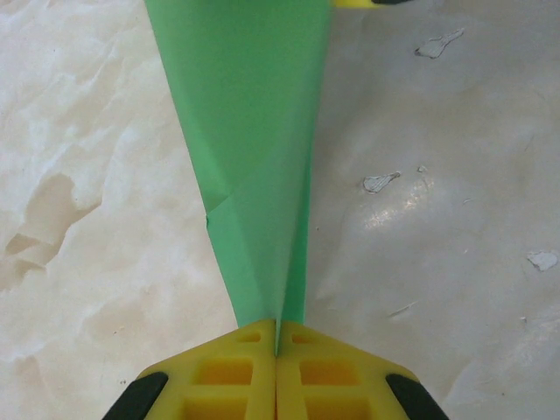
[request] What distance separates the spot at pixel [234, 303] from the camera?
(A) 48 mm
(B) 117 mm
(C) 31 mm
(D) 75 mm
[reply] (B) 117 mm
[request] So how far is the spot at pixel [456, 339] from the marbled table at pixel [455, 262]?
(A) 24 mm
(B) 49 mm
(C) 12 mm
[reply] (A) 24 mm
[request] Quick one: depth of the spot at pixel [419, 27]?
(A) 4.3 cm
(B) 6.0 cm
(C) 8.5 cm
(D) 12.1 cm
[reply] (D) 12.1 cm
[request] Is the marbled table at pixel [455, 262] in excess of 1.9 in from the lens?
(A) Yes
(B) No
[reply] (A) Yes
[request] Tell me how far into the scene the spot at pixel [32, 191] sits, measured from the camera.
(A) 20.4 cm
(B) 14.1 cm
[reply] (B) 14.1 cm
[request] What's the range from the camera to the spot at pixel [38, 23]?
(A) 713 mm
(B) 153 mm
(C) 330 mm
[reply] (B) 153 mm
